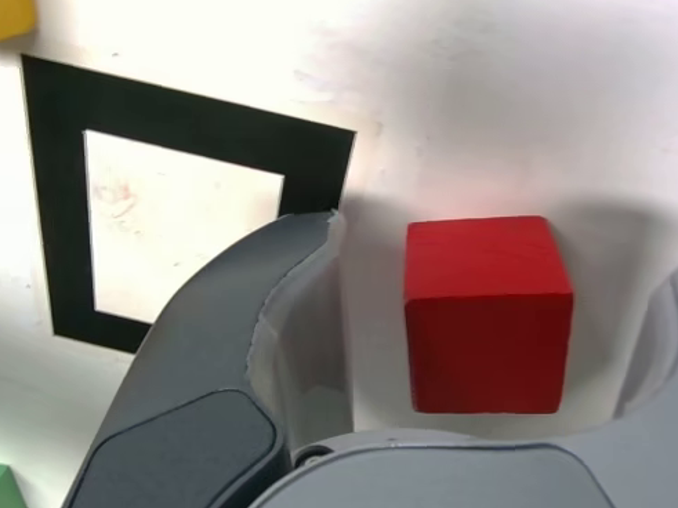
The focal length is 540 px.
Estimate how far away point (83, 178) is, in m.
0.17
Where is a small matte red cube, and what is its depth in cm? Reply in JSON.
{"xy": [490, 300], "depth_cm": 11.9}
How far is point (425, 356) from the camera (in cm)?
12.8
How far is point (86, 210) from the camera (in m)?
0.17
